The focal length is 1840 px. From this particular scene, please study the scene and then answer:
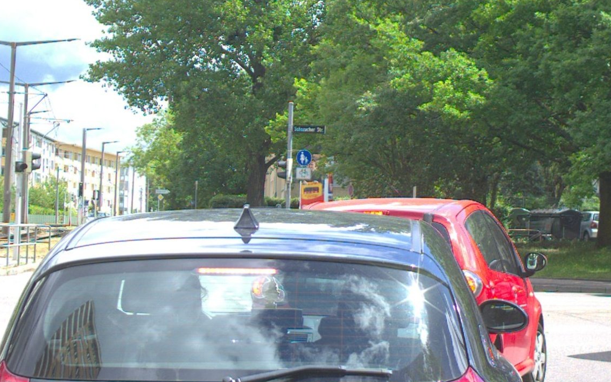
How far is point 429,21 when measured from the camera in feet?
158

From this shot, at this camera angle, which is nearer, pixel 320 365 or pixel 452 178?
pixel 320 365

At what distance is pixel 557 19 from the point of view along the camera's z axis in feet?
145

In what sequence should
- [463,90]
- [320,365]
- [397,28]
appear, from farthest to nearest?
[397,28] → [463,90] → [320,365]

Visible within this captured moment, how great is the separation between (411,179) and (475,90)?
6096 mm

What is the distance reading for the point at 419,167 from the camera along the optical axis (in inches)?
2040

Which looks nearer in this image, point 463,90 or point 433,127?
point 463,90

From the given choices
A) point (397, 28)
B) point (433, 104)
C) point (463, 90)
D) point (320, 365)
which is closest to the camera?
point (320, 365)

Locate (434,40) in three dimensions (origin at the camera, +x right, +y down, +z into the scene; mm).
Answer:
(3580, -4161, 51615)

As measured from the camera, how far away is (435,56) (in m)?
45.4

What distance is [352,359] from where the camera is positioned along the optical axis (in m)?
5.17

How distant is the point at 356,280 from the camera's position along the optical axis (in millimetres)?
4774

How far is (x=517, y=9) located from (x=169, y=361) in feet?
137

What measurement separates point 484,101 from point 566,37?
246cm

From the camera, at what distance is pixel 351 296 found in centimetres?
499

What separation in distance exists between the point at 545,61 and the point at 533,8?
2.18 metres

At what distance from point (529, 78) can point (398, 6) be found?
365 inches

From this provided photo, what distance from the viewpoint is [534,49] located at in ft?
147

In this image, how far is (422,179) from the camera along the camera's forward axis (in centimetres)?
5158

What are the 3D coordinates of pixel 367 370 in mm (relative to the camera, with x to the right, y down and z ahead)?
(163, 467, 4815)

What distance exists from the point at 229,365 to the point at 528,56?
42116mm

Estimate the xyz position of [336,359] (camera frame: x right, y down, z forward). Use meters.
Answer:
(0.09, 0.46, 5.10)
